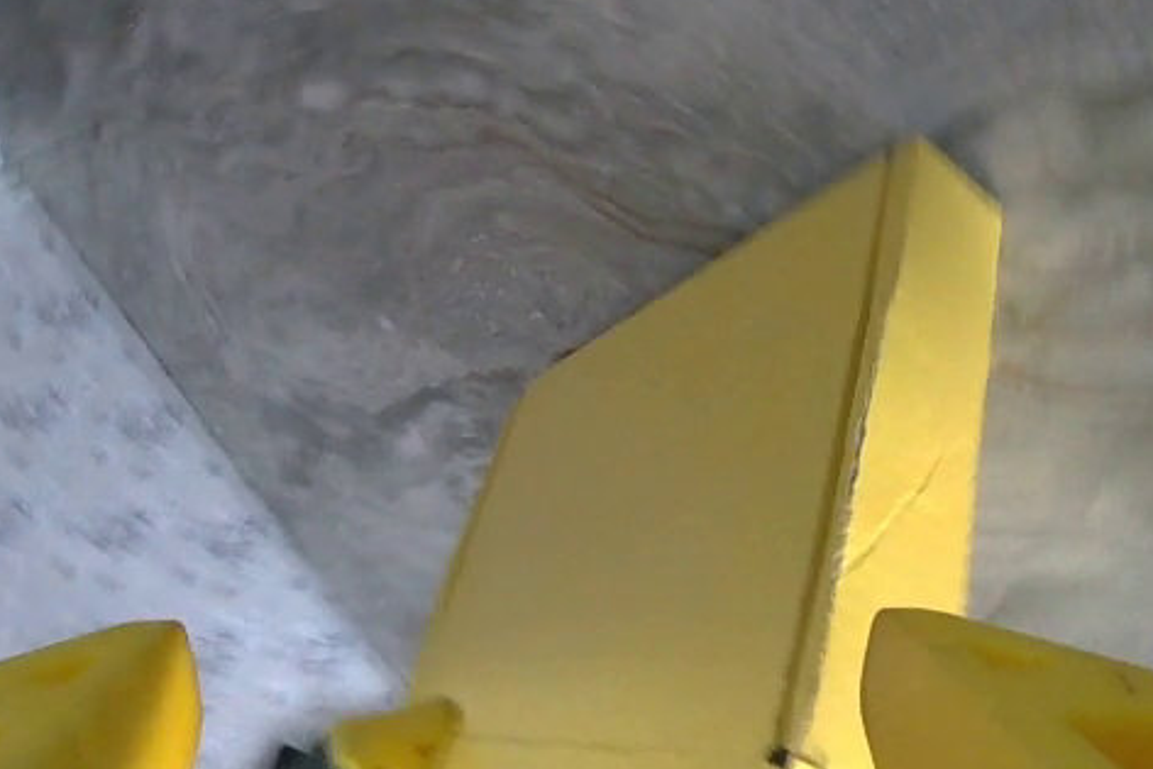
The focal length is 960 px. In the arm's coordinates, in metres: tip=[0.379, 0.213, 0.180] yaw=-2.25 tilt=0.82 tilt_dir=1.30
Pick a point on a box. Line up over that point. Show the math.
Box: pixel (712, 548)
Spot straight below the gripper: (1135, 57)
Offset right in the image ≈ -0.022 m
Offset up in the image ≈ -0.084 m
Image right, in the arm's axes = (cos(yaw), sin(yaw)) = (cos(-2.25), sin(-2.25)) = (-0.628, -0.778)
Image up, in the arm's axes = (-sin(yaw), cos(yaw)) = (0.778, -0.628)
Move = offset right × image right + offset up × image up = -0.022 × (-0.628, -0.778) + (-0.084) × (0.778, -0.628) = (-0.052, 0.070) m
Target = tip + move = (0.379, 0.213) + (-0.052, 0.070) = (0.327, 0.283) m
Length of the move = √((-0.052)² + 0.070²) = 0.087 m
Already lined up (within 0.02 m)? 0.087 ≥ 0.02, so no
